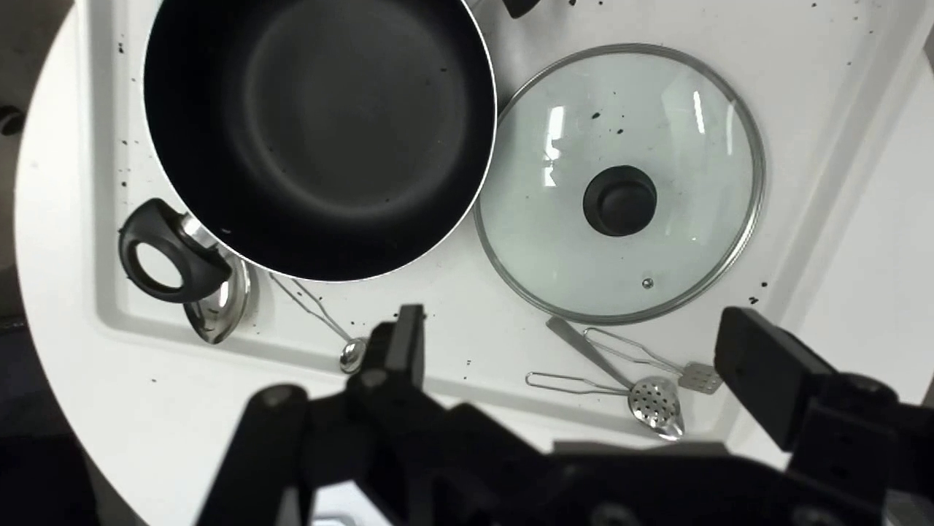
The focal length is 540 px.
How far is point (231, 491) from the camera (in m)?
0.08
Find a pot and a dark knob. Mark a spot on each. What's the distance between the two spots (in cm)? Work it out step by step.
Pot: at (319, 101), depth ≈ 47.5 cm
Dark knob: at (621, 198), depth ≈ 44.1 cm
Gap across the image ≈ 27.3 cm
Depth gap = 47.5 − 44.1 = 3.4 cm
Straight-line distance = √(gap across the image² + depth gap²) = √(27.3² + 3.4²) = 27.5 cm
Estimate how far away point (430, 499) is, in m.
0.10
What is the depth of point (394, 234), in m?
0.48
